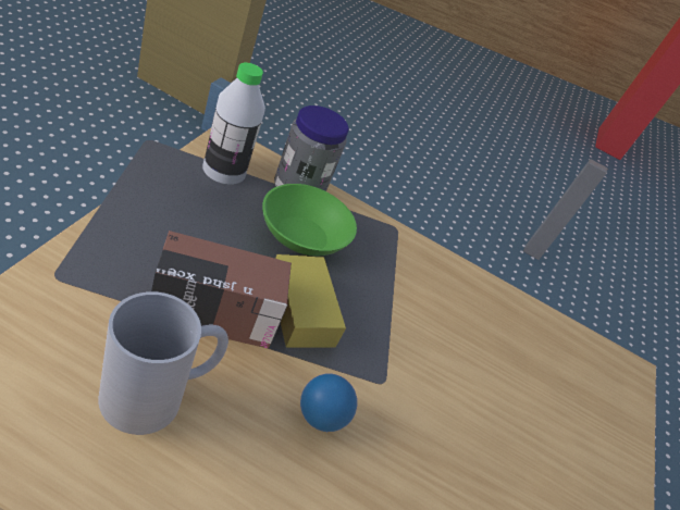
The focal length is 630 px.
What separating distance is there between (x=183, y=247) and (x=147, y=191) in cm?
18.8

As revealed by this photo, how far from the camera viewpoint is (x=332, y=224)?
0.84 meters

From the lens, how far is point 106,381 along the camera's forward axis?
0.53 metres

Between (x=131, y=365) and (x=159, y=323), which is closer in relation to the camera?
(x=131, y=365)

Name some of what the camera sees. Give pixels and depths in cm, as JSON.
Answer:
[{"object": "bowl", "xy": [308, 220], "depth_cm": 84.9}, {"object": "block", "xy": [310, 306], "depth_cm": 69.1}, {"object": "ball", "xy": [329, 402], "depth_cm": 59.1}, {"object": "mug", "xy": [146, 383], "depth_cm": 50.4}]

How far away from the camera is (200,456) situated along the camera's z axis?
1.850 ft

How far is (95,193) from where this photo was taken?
1.92 metres

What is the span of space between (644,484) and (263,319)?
0.48m

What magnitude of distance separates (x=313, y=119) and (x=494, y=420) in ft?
1.42

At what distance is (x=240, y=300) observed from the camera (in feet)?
2.05

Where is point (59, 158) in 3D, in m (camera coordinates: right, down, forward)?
(-0.890, -0.307, 1.976)

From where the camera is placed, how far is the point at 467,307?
2.751 ft

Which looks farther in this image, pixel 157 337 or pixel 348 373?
pixel 348 373

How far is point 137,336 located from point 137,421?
0.08m

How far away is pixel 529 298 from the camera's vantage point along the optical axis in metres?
0.90

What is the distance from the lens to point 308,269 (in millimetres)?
732

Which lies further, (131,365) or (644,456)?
(644,456)

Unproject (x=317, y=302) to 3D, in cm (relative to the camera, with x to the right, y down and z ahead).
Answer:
(-2.6, 5.3, 69.8)
